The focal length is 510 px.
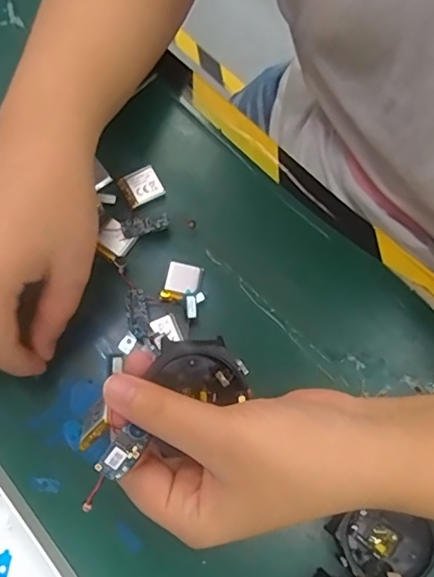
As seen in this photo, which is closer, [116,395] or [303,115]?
[116,395]

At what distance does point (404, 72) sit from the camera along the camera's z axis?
0.28 metres

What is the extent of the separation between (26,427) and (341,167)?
0.937 feet

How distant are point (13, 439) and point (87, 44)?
0.21m

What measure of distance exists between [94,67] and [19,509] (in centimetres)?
23.4

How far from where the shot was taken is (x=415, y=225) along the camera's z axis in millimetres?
363

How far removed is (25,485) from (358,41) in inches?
11.56

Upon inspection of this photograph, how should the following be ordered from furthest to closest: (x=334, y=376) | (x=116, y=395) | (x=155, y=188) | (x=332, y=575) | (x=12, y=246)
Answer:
(x=155, y=188) → (x=334, y=376) → (x=332, y=575) → (x=12, y=246) → (x=116, y=395)

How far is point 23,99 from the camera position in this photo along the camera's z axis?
0.26 metres

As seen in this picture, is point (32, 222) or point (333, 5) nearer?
point (32, 222)

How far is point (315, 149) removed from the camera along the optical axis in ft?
1.36

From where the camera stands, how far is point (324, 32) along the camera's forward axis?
0.31 m

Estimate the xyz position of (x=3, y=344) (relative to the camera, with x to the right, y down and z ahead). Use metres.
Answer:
(-0.102, 0.027, 0.234)

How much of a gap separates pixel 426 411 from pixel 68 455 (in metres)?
0.18

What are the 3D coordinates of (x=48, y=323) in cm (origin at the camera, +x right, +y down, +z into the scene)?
(-8.7, 1.8, 25.5)

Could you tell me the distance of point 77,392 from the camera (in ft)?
0.92

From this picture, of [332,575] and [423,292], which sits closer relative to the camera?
[332,575]

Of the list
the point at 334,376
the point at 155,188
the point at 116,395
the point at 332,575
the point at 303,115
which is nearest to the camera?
the point at 116,395

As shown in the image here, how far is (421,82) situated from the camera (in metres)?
0.27

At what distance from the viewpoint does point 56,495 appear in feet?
0.85

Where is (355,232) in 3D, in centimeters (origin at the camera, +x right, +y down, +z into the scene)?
(8.1, -3.2, 31.6)

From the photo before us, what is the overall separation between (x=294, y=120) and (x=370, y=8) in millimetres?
165

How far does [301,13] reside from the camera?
1.065ft
